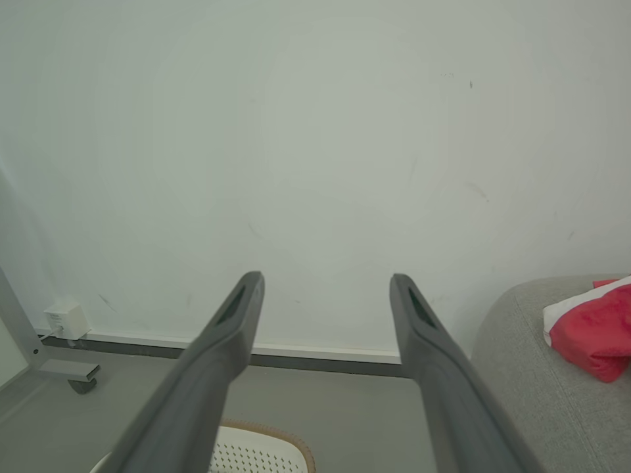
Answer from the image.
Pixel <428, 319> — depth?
That's 8.7 centimetres.
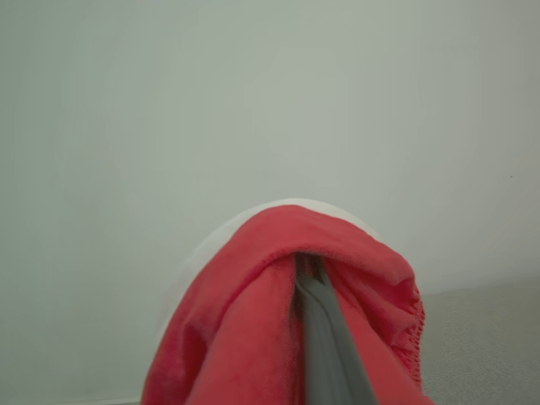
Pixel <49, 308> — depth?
That's 65.9 centimetres.
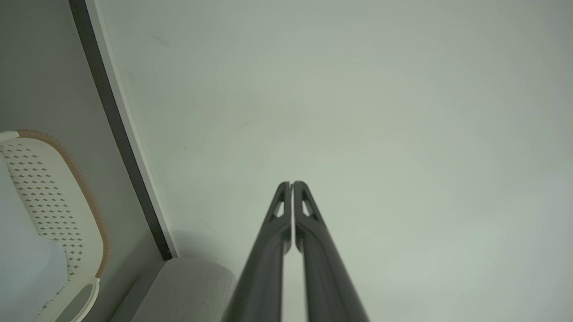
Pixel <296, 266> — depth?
That's 75.4 centimetres.
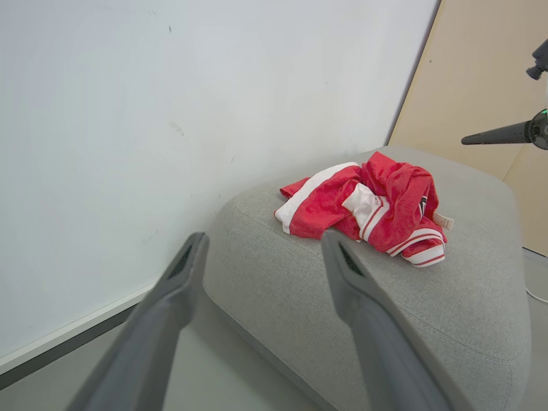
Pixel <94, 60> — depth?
That's 37.3 centimetres.
